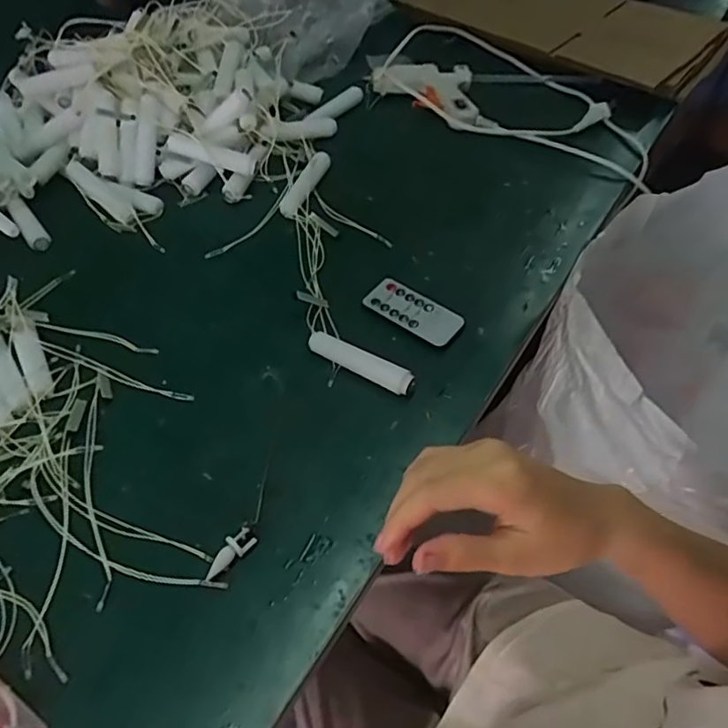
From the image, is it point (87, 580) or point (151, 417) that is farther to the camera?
point (151, 417)

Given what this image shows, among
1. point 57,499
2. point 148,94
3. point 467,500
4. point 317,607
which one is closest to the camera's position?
point 467,500

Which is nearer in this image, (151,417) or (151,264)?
(151,417)

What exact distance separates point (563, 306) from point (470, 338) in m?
0.106

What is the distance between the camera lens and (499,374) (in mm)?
470

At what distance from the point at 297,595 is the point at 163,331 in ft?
0.829

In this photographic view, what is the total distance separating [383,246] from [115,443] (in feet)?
0.961

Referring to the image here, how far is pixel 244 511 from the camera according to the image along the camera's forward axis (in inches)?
15.42

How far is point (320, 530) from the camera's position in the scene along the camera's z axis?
0.383 meters

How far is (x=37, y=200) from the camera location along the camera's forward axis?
1.959ft

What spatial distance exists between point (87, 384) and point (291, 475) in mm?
188

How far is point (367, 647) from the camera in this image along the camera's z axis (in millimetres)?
648

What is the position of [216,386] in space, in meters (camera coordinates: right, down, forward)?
(-0.116, 0.018, 0.456)

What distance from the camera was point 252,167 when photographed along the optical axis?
0.586m

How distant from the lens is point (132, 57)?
0.607 m

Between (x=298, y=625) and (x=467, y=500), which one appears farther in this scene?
(x=298, y=625)

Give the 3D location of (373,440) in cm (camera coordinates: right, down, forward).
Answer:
(0.7, 5.6, 42.3)

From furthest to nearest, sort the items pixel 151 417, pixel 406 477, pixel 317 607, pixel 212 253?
1. pixel 212 253
2. pixel 151 417
3. pixel 317 607
4. pixel 406 477

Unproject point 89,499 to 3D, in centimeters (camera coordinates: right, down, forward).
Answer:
(-19.0, 9.4, 40.1)

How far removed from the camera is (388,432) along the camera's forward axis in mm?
426

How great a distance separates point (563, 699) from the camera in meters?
0.491

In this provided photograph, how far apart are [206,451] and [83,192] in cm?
33.5

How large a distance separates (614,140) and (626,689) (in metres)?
0.560
